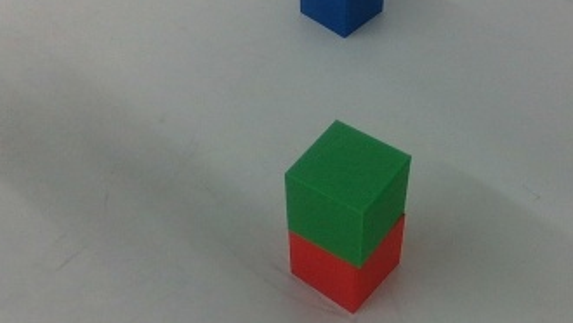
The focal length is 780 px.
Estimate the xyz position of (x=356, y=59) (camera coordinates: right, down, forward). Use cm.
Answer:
(5.7, -8.2, 63.5)

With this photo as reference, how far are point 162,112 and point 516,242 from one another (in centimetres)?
27.4

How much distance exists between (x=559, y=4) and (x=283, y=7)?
0.801ft

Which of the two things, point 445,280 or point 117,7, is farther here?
point 117,7

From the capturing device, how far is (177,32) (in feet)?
2.160

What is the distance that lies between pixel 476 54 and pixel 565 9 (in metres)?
0.109

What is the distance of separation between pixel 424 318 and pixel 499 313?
4.7 cm

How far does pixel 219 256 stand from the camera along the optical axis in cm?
50.4

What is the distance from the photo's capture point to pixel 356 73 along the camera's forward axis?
623 mm

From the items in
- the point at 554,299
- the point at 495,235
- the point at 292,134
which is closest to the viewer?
the point at 554,299

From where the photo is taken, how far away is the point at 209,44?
0.648 meters

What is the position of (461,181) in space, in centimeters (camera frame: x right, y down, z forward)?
(12.3, 1.4, 54.7)

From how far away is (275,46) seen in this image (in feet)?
2.121

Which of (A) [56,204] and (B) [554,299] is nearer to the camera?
(B) [554,299]

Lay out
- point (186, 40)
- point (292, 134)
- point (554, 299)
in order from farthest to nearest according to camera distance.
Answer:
point (186, 40) → point (292, 134) → point (554, 299)

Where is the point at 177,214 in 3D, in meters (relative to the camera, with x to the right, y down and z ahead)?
(-0.072, 0.035, 0.528)

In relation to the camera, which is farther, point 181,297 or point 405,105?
point 405,105

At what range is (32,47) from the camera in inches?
25.38

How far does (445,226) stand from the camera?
1.701 ft

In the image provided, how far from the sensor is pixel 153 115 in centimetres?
59.1

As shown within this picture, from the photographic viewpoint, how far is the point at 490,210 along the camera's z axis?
0.528 metres

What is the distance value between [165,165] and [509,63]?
11.36 inches
